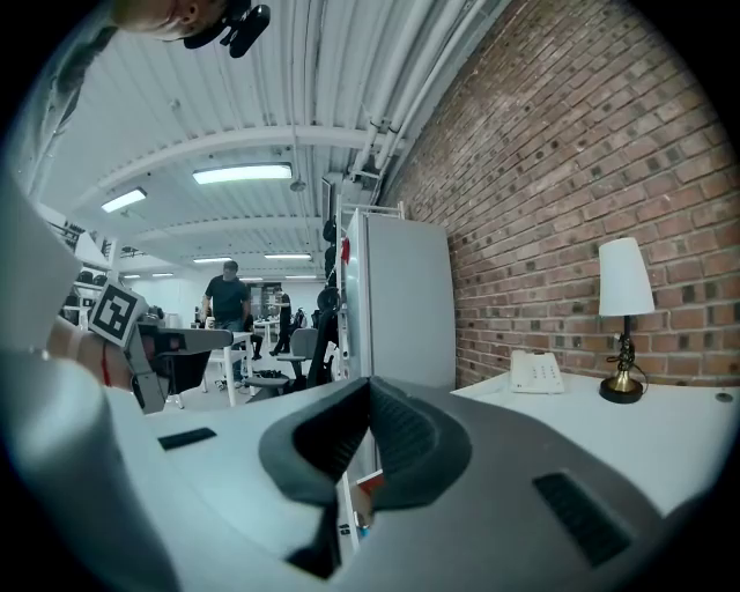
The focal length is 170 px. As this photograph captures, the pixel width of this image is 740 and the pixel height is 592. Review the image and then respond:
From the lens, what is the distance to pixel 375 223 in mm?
835

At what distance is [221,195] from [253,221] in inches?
31.47

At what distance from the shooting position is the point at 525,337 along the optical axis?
554mm

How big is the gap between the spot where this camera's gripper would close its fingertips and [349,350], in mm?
1021

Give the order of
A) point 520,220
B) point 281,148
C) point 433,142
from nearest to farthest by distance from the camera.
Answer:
point 520,220, point 433,142, point 281,148

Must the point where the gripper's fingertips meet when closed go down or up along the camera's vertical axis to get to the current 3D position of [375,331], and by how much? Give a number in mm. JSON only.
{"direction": "down", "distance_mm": 120}

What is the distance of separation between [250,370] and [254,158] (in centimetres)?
252.4

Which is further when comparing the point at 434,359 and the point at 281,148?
the point at 281,148

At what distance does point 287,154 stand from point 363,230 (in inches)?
72.17

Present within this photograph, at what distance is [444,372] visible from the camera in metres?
0.841

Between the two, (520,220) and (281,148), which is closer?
(520,220)

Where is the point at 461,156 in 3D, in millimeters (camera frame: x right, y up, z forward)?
(549, 810, 809)

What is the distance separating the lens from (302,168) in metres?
1.900

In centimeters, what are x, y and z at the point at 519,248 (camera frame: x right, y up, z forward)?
(61.8, 18.4, 57.5)

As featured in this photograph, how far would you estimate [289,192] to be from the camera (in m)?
2.356

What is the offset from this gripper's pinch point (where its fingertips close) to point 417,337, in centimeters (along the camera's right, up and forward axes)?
(24.4, -16.4, 71.5)

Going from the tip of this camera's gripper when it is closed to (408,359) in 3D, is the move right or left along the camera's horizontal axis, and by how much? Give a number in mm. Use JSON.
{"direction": "right", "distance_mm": 195}

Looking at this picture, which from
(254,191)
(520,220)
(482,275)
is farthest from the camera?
(254,191)

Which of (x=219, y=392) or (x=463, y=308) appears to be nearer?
(x=463, y=308)

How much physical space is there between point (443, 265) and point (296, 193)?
8.455 ft

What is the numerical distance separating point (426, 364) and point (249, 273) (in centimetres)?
438.9

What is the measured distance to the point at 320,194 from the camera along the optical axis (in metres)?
2.524

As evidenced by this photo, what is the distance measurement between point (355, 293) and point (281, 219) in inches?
118.35

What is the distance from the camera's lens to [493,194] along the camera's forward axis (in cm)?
66.6

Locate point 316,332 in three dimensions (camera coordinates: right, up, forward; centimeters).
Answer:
(-66.0, -49.2, 208.3)

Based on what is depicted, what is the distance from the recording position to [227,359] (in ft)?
4.048

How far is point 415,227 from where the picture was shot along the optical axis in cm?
89.4
